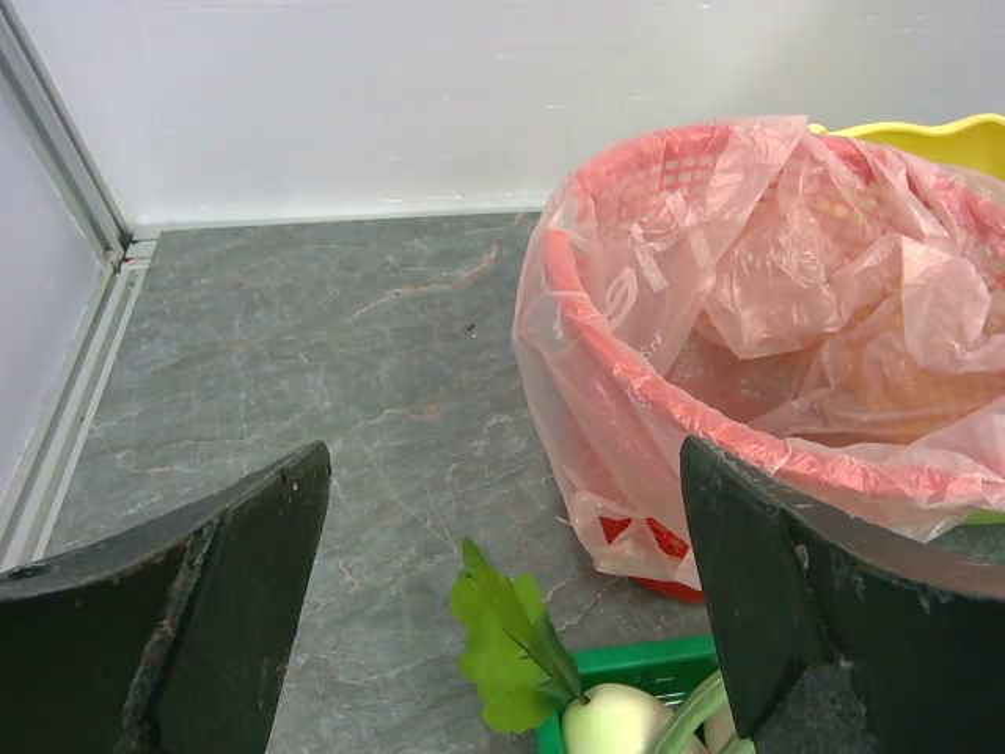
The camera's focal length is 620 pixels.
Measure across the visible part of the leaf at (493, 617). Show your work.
Physical size ~ 9.6 cm
Endpoints: (461, 550), (544, 721)
Apparent size = sqrt((544 - 461)**2 + (721 - 550)**2) = 190 px
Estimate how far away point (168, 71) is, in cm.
54.7
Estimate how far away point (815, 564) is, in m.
0.081
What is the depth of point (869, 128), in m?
0.536
